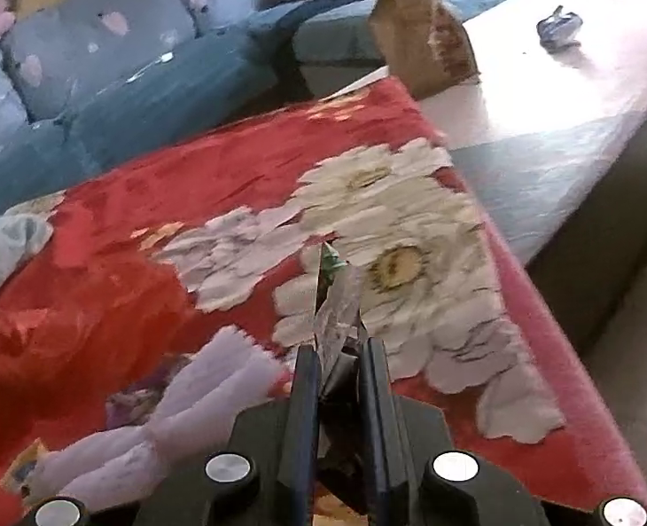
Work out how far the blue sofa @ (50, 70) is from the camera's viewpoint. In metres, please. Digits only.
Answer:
2.24
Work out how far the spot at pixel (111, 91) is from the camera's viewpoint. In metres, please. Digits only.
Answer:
2.04
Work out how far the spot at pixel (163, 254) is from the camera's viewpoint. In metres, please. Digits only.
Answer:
0.49
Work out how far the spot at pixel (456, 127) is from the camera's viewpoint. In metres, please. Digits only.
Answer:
0.88
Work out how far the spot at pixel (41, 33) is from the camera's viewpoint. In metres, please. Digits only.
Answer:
2.22
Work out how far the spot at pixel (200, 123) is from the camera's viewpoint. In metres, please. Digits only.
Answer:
1.99
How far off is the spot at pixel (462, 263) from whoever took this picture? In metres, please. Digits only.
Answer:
0.35
